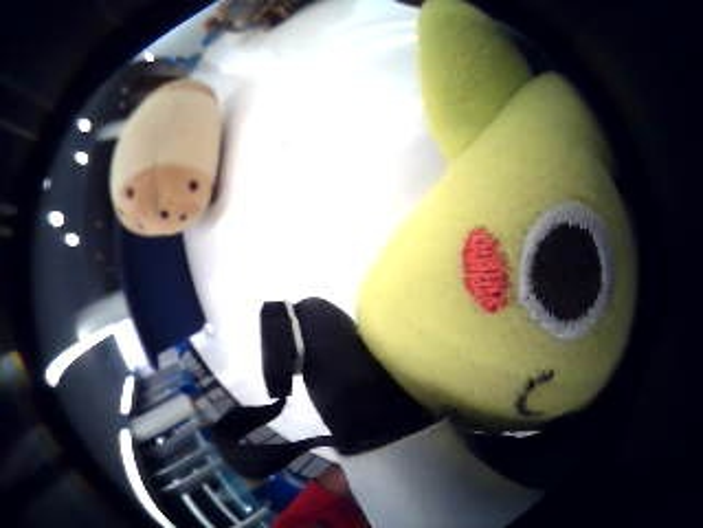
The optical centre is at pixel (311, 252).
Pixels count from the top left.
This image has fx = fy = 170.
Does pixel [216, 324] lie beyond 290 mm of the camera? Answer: no
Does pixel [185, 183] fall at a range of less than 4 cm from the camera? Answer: no
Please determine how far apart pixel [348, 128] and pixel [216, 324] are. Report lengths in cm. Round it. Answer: 23 cm
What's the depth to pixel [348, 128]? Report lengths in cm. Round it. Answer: 6 cm
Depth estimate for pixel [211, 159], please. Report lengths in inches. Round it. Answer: 4 in
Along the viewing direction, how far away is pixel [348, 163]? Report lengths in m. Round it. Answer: 0.06 m
